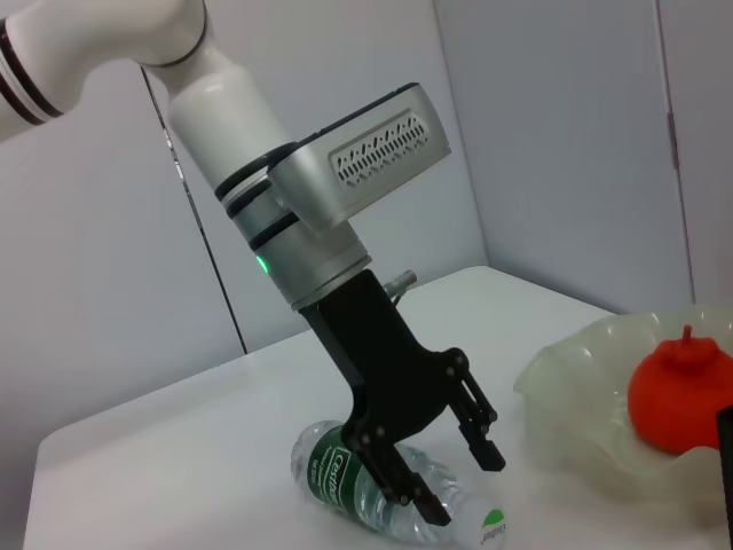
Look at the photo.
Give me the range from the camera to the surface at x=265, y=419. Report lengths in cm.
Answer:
69.9 centimetres
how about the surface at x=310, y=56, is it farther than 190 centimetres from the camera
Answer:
No
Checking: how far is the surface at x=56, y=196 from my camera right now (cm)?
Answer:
78.3 centimetres
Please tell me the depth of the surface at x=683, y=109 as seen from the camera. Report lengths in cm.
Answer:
54.3 centimetres
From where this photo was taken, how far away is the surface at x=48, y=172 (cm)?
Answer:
77.5 centimetres
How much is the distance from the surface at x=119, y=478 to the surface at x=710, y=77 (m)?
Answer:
0.611 metres
